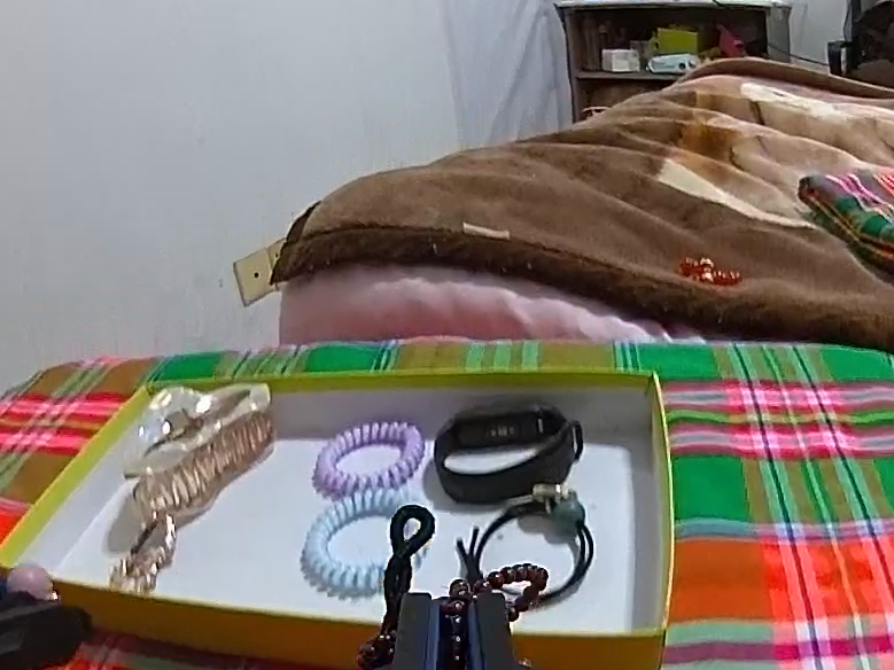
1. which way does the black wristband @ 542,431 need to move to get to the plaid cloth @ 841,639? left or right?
Right.
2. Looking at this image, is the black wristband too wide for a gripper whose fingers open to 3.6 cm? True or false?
True.
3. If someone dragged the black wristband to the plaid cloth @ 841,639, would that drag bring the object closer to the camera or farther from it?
Closer.
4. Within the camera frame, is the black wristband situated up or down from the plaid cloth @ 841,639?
Up.
